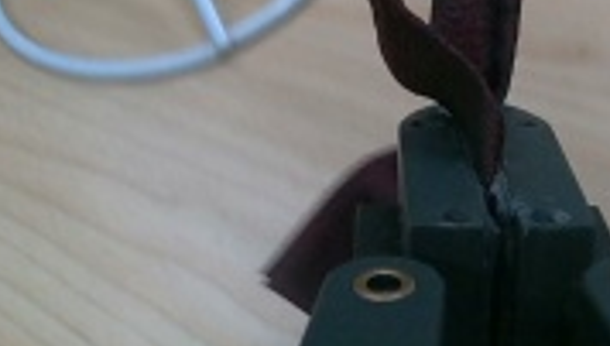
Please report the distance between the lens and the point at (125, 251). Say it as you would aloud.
Two hundred thirteen millimetres.

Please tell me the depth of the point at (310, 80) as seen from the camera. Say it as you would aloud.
Two hundred thirty millimetres.

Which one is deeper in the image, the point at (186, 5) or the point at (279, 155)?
The point at (186, 5).

